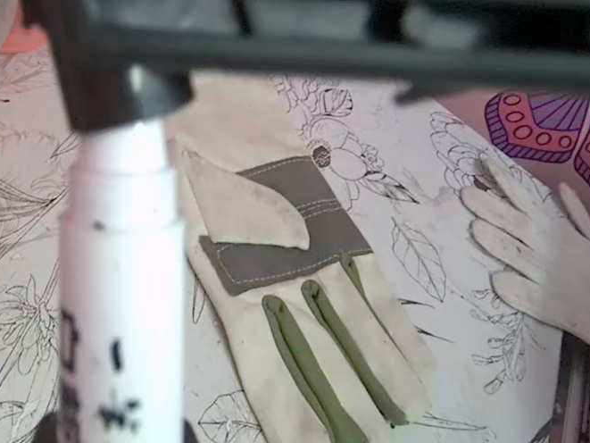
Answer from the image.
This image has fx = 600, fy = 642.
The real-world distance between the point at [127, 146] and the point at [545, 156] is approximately 65 centimeters.
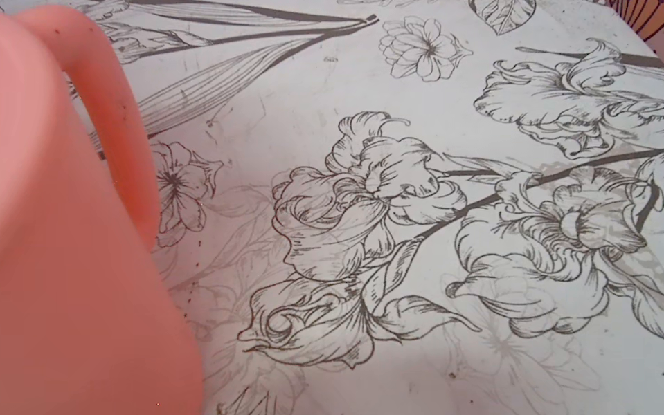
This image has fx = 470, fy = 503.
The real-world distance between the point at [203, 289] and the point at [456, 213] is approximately 12 centimeters.
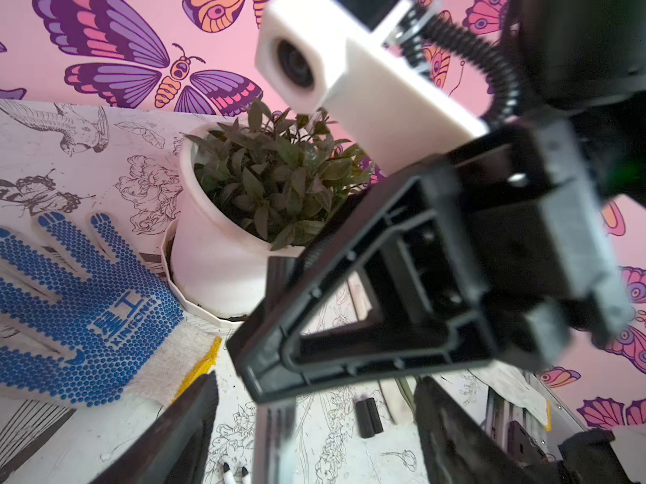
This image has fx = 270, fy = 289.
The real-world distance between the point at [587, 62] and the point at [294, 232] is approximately 17 centimeters.
